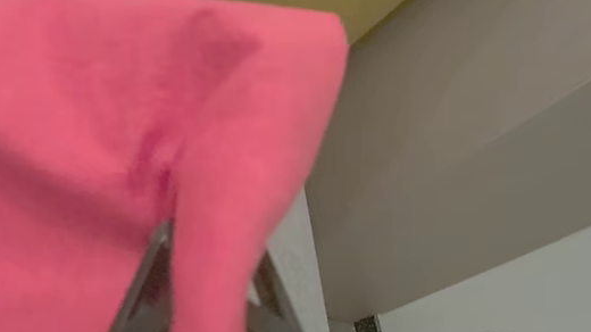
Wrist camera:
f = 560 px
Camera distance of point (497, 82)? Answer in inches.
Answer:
19.9 inches
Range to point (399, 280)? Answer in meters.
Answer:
0.721 meters
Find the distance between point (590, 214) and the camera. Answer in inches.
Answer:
24.5 inches
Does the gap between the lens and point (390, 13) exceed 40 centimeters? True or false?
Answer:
True
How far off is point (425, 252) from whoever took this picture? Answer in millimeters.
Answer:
662 millimeters
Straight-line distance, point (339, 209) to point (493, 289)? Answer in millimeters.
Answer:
234 millimeters
